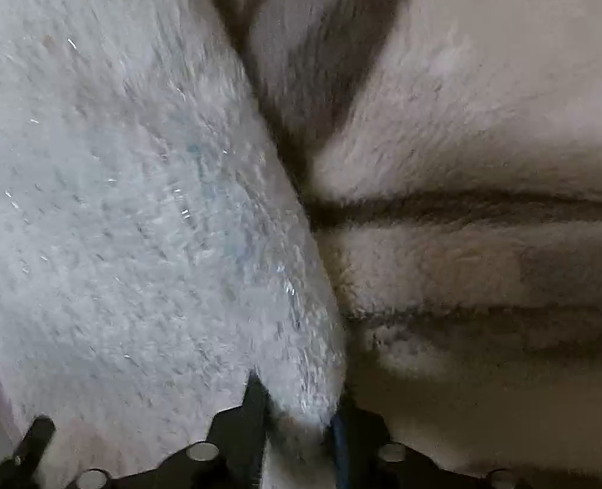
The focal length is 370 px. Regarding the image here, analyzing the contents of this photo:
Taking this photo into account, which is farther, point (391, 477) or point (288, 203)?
point (288, 203)

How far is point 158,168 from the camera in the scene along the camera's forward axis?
0.290ft

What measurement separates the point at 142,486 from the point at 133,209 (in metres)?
0.07

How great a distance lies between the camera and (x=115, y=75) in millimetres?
85

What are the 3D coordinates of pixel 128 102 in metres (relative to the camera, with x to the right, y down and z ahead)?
(-0.046, -0.040, 0.087)

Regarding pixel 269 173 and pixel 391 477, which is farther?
pixel 269 173

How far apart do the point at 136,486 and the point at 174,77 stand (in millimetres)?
95

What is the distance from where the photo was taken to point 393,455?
0.213ft

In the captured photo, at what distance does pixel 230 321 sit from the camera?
0.09 m

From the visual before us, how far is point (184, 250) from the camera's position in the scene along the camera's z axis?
9.5 cm

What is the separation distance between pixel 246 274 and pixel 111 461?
131 millimetres

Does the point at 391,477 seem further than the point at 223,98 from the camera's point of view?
No

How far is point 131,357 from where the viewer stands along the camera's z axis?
11.7cm

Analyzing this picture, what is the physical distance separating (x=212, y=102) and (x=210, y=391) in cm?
8.2

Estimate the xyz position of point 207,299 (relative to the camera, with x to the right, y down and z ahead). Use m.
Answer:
(-0.025, 0.015, 0.096)

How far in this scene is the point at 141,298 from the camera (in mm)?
105

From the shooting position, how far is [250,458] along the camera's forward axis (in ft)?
0.22
